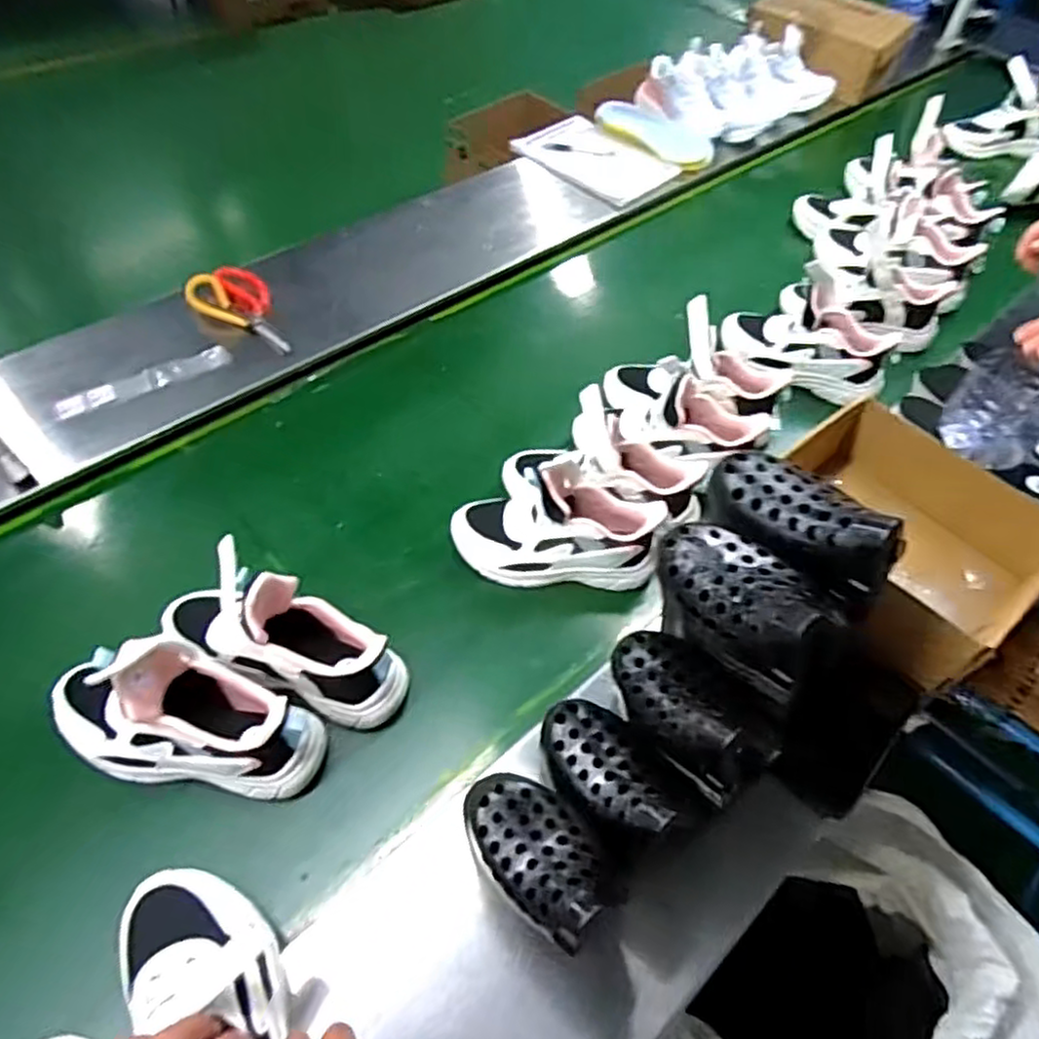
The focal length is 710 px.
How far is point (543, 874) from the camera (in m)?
0.471
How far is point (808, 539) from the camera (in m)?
0.531
